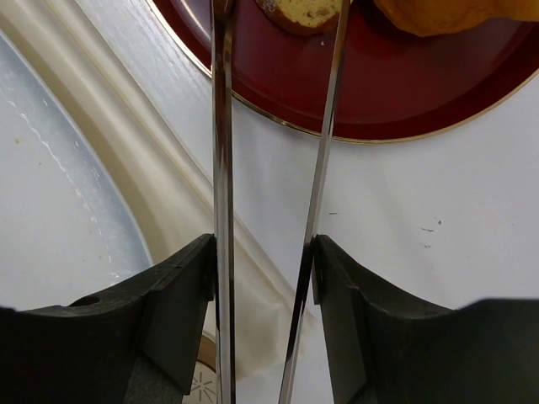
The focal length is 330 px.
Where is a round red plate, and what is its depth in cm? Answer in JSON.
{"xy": [410, 86], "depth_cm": 22.3}
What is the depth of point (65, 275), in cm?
21.4
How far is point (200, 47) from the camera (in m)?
0.187
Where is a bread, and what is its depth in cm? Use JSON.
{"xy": [301, 17], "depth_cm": 18.2}
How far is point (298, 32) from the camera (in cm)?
19.3
